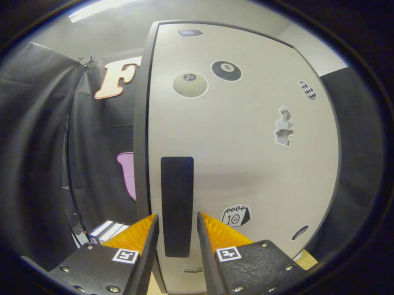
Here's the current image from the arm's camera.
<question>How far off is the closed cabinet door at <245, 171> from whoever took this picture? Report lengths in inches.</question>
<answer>5.9</answer>
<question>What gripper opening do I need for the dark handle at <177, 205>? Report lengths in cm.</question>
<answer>3.4</answer>
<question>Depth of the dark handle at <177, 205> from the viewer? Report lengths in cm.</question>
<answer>14.7</answer>
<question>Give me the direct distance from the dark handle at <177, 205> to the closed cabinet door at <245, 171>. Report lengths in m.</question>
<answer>0.089</answer>
